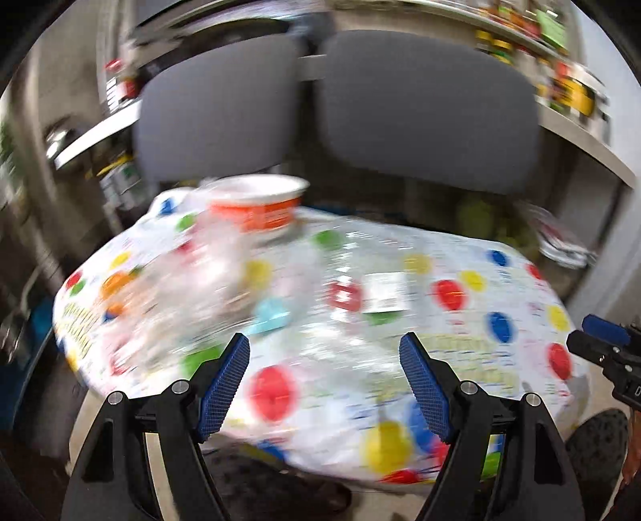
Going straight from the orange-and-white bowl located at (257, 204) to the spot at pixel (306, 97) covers 222 millimetres.
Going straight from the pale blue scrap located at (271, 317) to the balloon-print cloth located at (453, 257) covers 271 millimetres.
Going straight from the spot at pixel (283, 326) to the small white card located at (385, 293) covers 117 millimetres.
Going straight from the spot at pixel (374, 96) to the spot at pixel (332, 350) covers 358 millimetres.
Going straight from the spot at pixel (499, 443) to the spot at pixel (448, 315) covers 148 millimetres.
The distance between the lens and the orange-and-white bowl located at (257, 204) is 285 millimetres.
